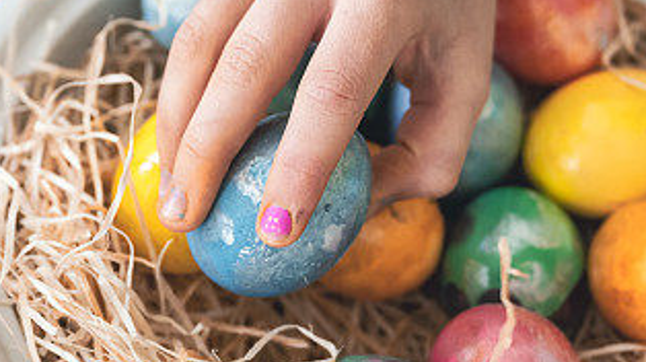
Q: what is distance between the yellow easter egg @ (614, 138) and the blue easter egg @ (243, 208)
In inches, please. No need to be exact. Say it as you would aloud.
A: Five inches.
